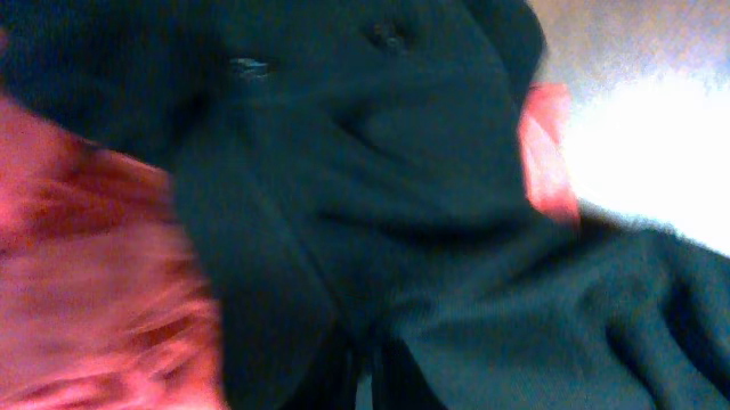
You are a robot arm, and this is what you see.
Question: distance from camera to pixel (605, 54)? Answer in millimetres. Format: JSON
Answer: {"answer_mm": 148}

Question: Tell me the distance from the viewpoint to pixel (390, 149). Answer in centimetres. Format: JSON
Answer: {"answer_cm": 14.5}

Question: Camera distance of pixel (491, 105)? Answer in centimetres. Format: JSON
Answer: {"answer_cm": 14.8}

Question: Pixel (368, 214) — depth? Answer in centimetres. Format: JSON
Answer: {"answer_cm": 14.5}

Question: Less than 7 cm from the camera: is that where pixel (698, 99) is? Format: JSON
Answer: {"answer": false}

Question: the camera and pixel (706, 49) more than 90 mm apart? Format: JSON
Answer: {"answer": true}

